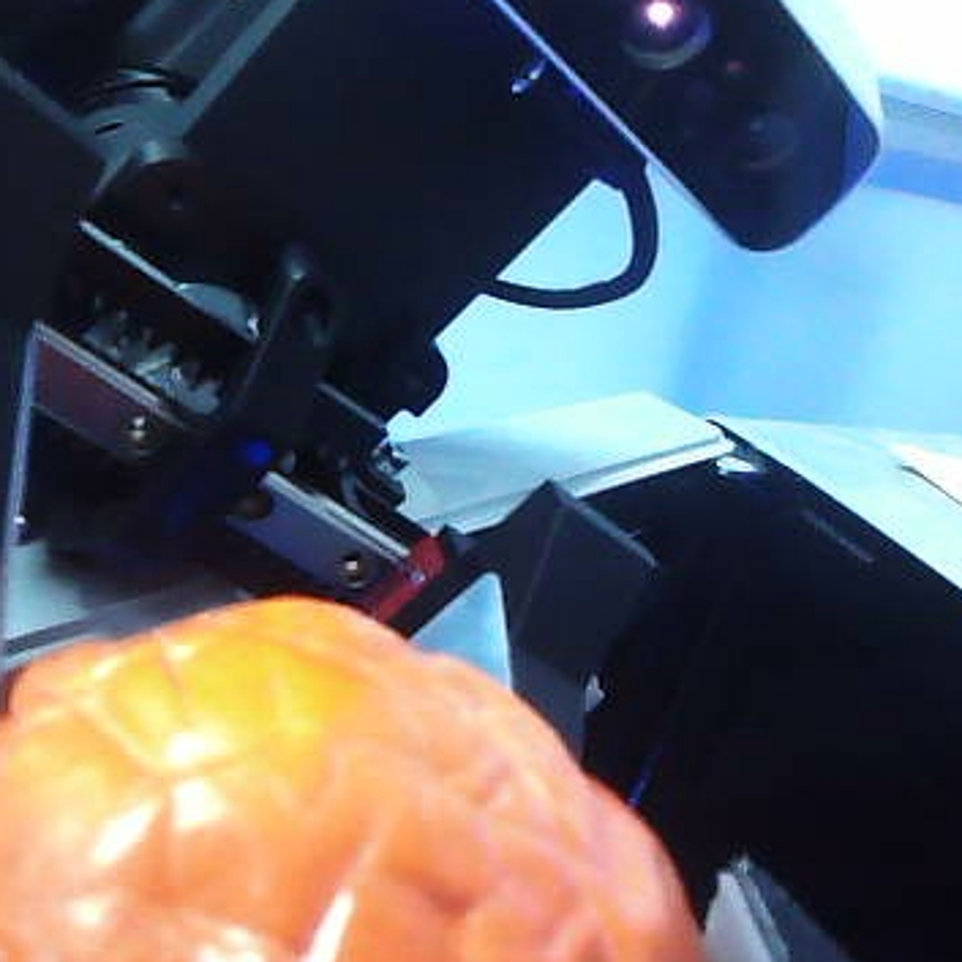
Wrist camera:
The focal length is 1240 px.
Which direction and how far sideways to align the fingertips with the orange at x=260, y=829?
0.003 meters right.
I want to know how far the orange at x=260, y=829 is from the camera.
~0.081 meters.
